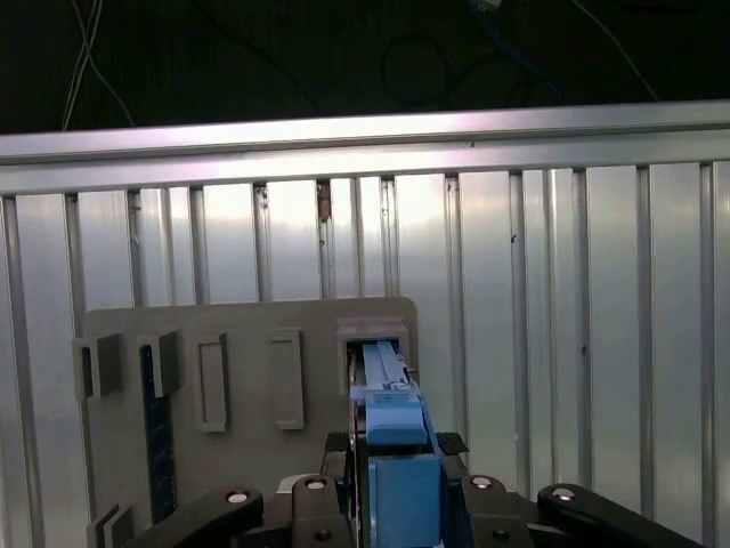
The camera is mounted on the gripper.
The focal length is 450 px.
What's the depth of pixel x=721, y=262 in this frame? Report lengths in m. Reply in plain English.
Pixel x=721, y=262 has a depth from the camera of 0.282 m.
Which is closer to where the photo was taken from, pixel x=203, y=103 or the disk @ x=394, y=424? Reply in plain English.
Looking at pixel x=203, y=103 and the disk @ x=394, y=424, what sits nearer the lens is the disk @ x=394, y=424.
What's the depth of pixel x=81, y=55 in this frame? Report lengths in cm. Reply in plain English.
The estimated depth of pixel x=81, y=55 from the camera is 110.7 cm.
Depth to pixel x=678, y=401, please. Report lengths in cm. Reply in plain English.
From where the picture was taken, pixel x=678, y=401 is about 28.7 cm away.
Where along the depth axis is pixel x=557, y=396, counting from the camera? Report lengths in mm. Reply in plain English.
In camera coordinates, pixel x=557, y=396 has a depth of 288 mm.
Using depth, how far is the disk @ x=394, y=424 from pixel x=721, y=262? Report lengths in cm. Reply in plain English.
Measured point to point, the disk @ x=394, y=424 and pixel x=721, y=262 are 27.2 cm apart.
